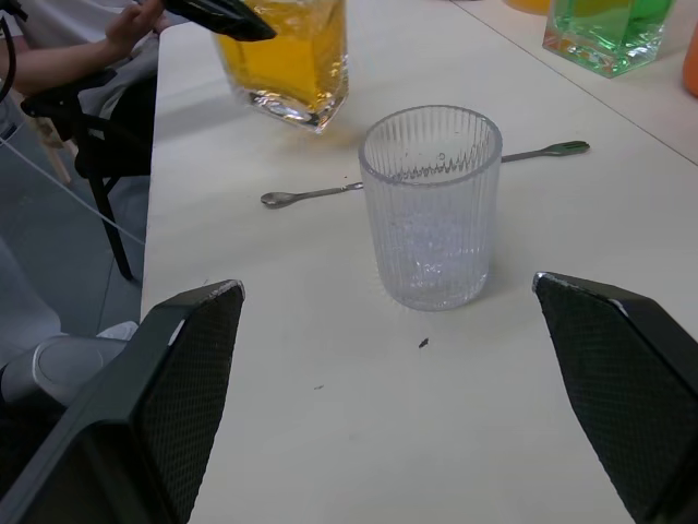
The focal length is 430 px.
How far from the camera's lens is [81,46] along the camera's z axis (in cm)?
87.8

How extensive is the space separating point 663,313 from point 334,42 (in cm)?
31.0

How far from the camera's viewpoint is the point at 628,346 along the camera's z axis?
7.0cm

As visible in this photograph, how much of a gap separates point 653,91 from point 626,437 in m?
0.403

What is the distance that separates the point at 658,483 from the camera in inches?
2.57

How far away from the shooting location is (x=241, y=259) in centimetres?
30.4

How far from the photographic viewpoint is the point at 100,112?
101.0 cm

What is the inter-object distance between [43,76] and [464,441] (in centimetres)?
109.9

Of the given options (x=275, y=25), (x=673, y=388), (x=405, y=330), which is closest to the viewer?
(x=673, y=388)

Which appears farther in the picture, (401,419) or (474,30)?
(474,30)

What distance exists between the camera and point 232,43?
1.055ft

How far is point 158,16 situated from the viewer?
786mm

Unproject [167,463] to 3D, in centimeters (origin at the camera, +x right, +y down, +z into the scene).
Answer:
(-2.7, 3.1, 6.3)

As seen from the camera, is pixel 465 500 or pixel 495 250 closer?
pixel 465 500

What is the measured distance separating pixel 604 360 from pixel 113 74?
3.476 feet

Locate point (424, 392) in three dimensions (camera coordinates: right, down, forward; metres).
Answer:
(0.039, 0.069, 0.220)

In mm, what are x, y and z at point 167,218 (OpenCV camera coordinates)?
(-148, -32, 347)

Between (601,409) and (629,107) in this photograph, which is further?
(629,107)

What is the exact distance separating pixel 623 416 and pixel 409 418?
150 millimetres

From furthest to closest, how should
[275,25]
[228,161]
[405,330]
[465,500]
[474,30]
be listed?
1. [474,30]
2. [228,161]
3. [275,25]
4. [405,330]
5. [465,500]

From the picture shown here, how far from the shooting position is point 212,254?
1.021 ft

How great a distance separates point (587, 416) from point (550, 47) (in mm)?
450

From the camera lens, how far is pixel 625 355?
7.1 cm
